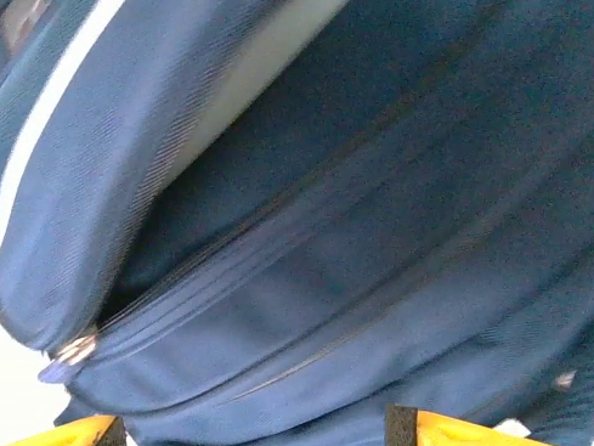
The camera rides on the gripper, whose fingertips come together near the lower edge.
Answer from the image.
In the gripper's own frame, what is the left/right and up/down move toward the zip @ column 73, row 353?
The gripper should go 0.060 meters to the left and 0.024 meters down.
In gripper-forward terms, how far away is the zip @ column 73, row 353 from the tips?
0.059 meters more.
